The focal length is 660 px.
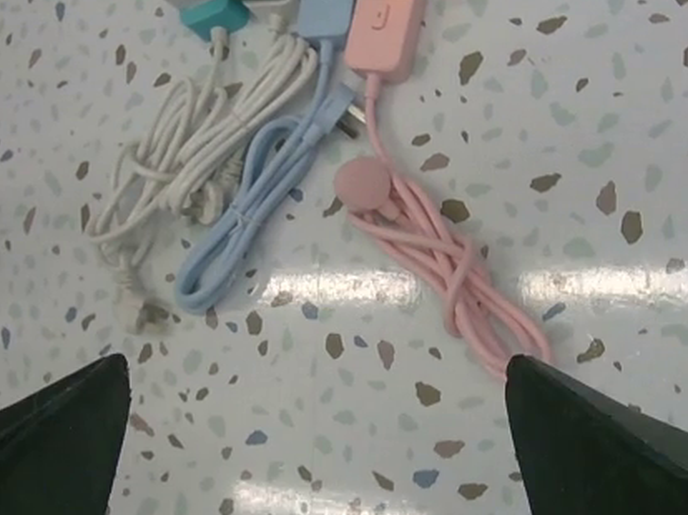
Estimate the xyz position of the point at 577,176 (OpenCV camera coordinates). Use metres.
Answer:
(0.150, -0.051, 0.428)

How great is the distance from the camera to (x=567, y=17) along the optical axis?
0.444 meters

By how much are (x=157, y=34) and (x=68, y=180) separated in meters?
0.159

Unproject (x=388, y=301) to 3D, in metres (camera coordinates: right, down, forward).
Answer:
(0.031, 0.032, 0.467)

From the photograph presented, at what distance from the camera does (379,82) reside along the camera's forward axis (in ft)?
1.575

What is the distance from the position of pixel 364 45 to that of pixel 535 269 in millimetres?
197

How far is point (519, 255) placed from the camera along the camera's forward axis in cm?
43.6

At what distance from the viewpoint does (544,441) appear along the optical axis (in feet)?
0.409

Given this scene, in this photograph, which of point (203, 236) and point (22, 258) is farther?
point (22, 258)

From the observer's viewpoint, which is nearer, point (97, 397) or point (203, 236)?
point (97, 397)

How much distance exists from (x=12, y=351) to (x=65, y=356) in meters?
0.072

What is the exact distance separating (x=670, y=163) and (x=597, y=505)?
35.8 cm

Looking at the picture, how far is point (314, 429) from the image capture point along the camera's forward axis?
477 millimetres

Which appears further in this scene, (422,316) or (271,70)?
(271,70)

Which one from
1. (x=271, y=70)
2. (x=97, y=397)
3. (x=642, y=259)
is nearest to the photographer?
(x=97, y=397)

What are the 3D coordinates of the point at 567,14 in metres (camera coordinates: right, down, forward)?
(0.148, -0.161, 0.444)

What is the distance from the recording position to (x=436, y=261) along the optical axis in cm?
42.9

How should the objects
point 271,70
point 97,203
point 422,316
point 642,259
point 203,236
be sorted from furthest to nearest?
point 97,203
point 203,236
point 271,70
point 422,316
point 642,259

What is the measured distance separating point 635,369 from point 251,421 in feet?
0.900

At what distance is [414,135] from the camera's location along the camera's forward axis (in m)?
0.477

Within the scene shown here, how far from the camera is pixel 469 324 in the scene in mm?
410

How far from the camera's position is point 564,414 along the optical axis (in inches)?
4.48

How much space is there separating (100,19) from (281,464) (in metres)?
0.447
